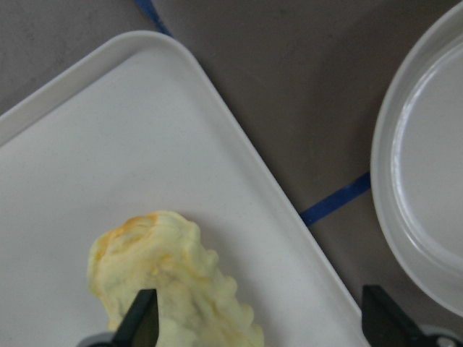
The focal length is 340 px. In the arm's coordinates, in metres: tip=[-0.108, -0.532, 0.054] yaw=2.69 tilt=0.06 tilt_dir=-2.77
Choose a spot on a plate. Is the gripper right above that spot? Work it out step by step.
Plate: pixel (417, 155)
Where the gripper would land: (248, 259)
Gap right in the picture ≈ 0.103 m
Gap up in the picture ≈ 0.063 m
Picture right, in the arm's axes = (cos(yaw), sin(yaw)) = (cos(2.69), sin(2.69)) = (-0.900, 0.436)
Picture up, in the arm's axes = (-sin(yaw), cos(yaw)) = (-0.436, -0.900)
Move = gap right × picture right + gap up × picture up = 0.103 × (-0.900, 0.436) + 0.063 × (-0.436, -0.900) = (-0.120, -0.012) m
Target = tip + move = (-0.108, -0.532) + (-0.120, -0.012) = (-0.228, -0.544) m
Length of the move = √((-0.120)² + (-0.012)²) = 0.121 m
Lined up (within 0.02 m)? 0.121 ≥ 0.02, so no
